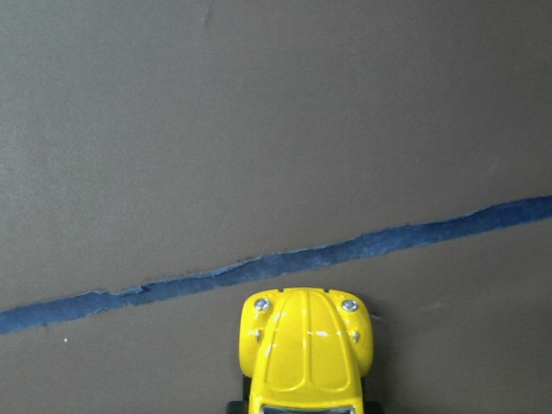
Tell me the distance between the camera and the spot at (64,300).
1) 99 millimeters
2) 163 millimeters
Answer:
2)
Tell me the distance between the camera and the spot at (305,381).
1) 185 millimeters
2) 124 millimeters
Answer:
2)
Tell me the distance between the camera and the spot at (379,286).
1) 304 millimeters
2) 86 millimeters
3) 45 millimeters
4) 161 millimeters
Answer:
4)
Tell me the distance between the camera and the spot at (198,34).
1) 1211 millimeters
2) 168 millimeters
3) 628 millimeters
4) 325 millimeters
Answer:
2)
Tell me the distance between the camera and the spot at (509,174).
1) 75 millimeters
2) 163 millimeters
Answer:
2)
Tell me the distance between the camera and the spot at (133,187).
1) 165 millimeters
2) 253 millimeters
Answer:
1)
Between the spot at (305,381) and the spot at (379,286), what's the distance?
1) 54 millimeters
2) 37 millimeters
Answer:
1)
Checking: how far is the spot at (64,300) from the spot at (133,187)?
1) 28 millimeters
2) 15 millimeters
3) 8 millimeters
4) 54 millimeters
Answer:
4)
